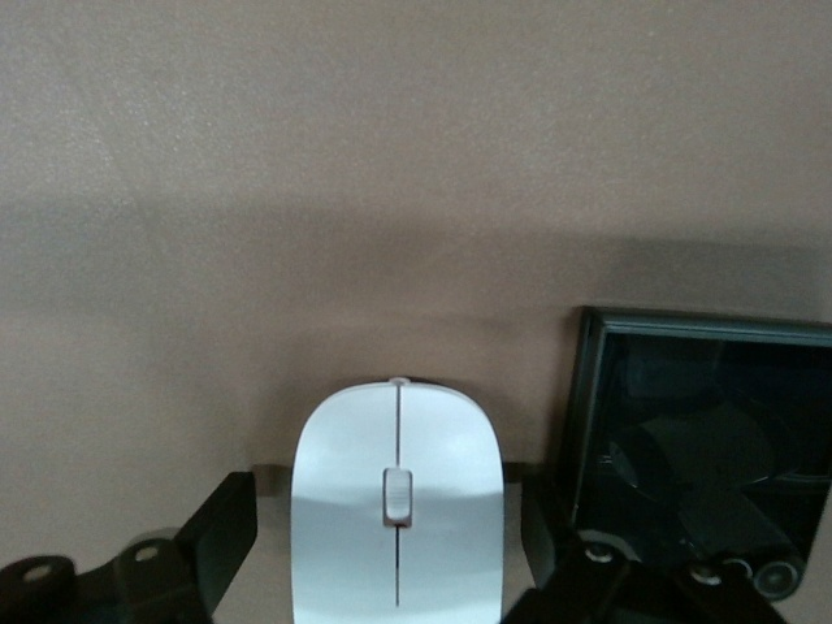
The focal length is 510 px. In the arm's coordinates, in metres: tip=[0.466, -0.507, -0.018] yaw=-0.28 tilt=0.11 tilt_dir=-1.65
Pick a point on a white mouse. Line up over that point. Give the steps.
White mouse: at (397, 506)
Spot straight below the gripper: (388, 508)
Gap right in the image ~ 0.004 m
Gap up in the image ~ 0.022 m
Image right, in the arm's axes = (cos(yaw), sin(yaw)) = (cos(-0.28), sin(-0.28)) = (0.961, -0.276)
Image up, in the arm's axes = (-sin(yaw), cos(yaw)) = (0.276, 0.961)
Move = gap right * image right + gap up * image up = 0.004 * (0.961, -0.276) + 0.022 * (0.276, 0.961) = (0.010, 0.020) m
New position = tip + move = (0.466, -0.507) + (0.010, 0.020) = (0.476, -0.487) m
Length of the move = sqrt(0.010**2 + 0.020**2) = 0.022 m
Already lined up (within 0.02 m)? 0.022 >= 0.02, so no
